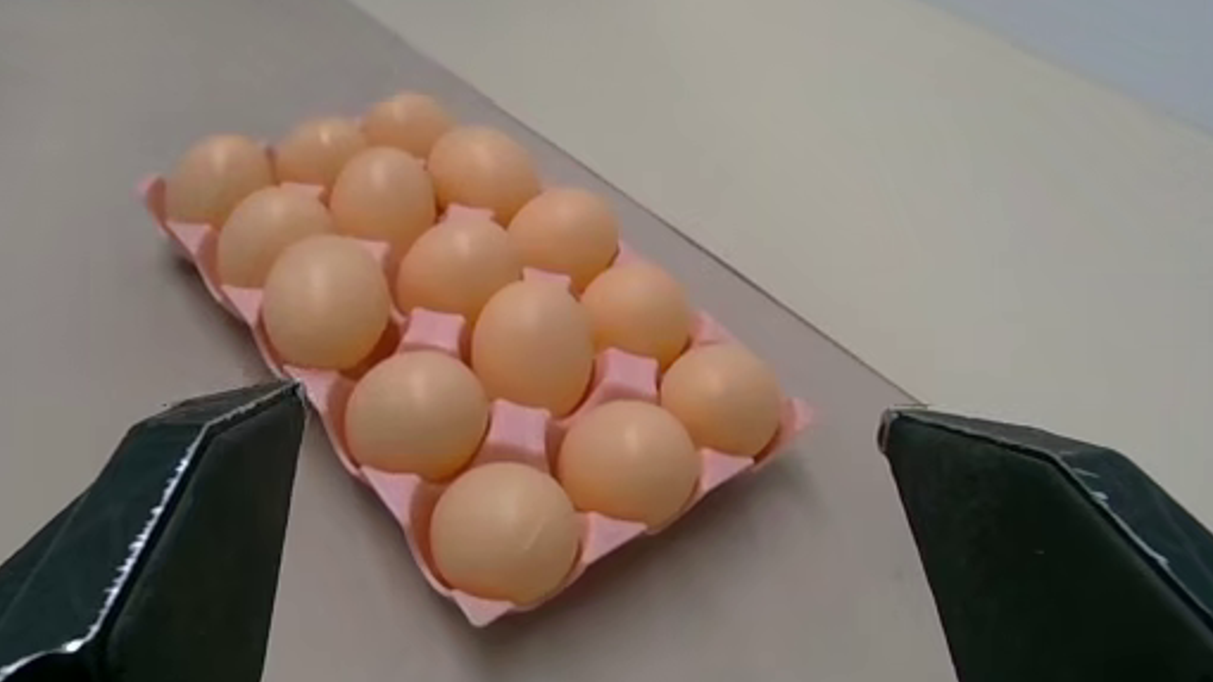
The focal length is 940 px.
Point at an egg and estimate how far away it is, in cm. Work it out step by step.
Pixel: (503, 523)
Endpoints: (431, 516), (578, 546)
Apparent size = √((578 − 431)² + (546 − 516)²) = 150 px
Physical size ≈ 3.9 cm
Distance = focal length × physical size / apparent size = 940 × 3.9 / 150 = 24.4 cm
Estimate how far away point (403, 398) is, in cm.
26.3
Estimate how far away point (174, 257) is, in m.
0.361
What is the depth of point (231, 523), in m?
0.077
